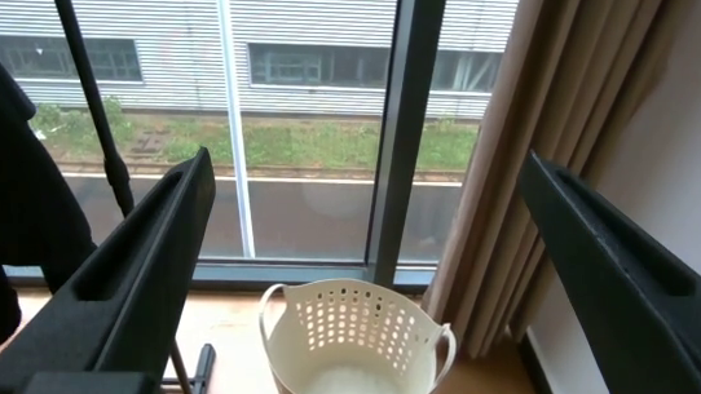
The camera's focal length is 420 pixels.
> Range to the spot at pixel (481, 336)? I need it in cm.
Around 130.7 centimetres
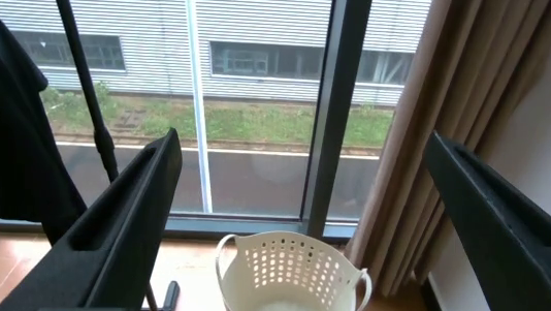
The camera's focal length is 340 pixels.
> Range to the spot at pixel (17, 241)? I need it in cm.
Around 139.2 centimetres
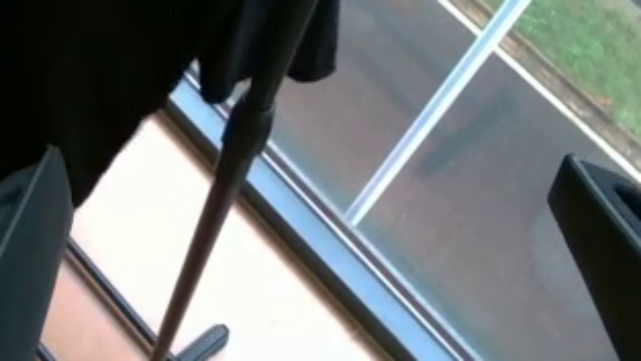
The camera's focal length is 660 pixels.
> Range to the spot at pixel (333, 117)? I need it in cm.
Around 137.9 centimetres
